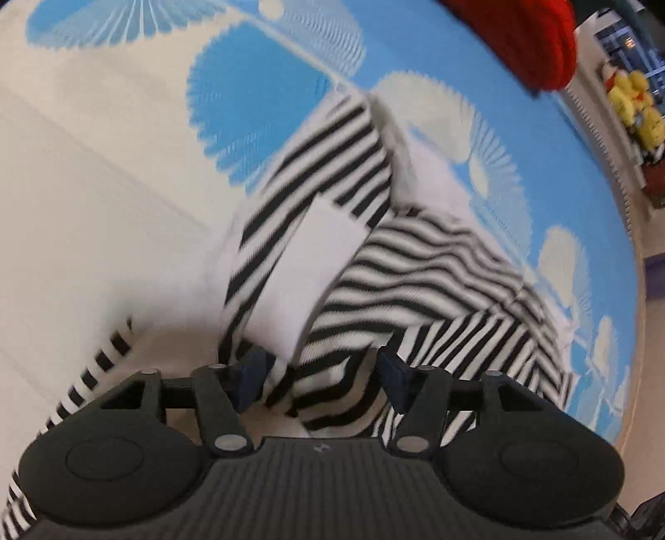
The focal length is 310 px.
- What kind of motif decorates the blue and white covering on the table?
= Seashells
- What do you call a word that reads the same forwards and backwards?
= A palindrome
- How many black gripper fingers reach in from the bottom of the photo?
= There are two black gripper fingers.
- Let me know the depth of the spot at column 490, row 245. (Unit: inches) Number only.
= 10.1
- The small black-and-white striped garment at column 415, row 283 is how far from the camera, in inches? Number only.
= 7.9
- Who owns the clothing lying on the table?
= The photo can't tell us
